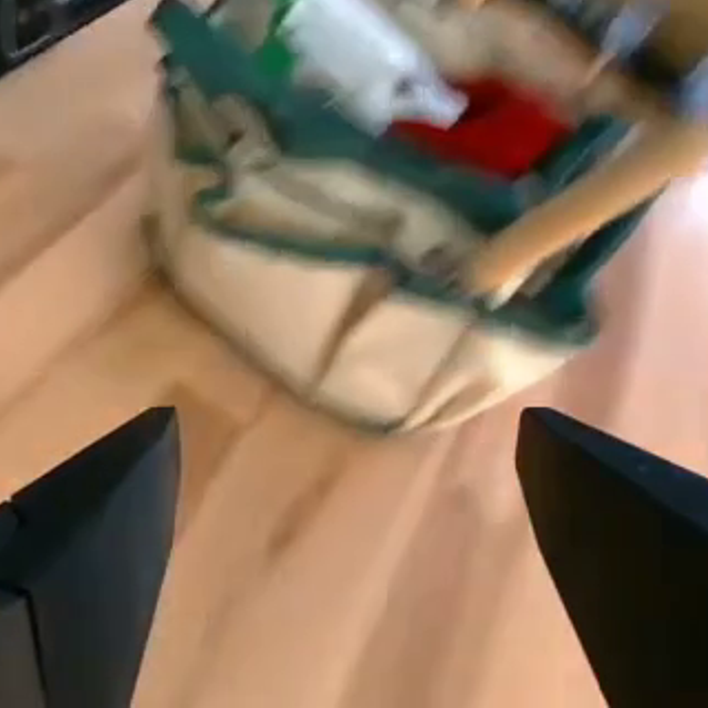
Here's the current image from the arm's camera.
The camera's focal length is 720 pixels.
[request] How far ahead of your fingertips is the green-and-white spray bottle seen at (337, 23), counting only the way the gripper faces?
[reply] About 183 mm
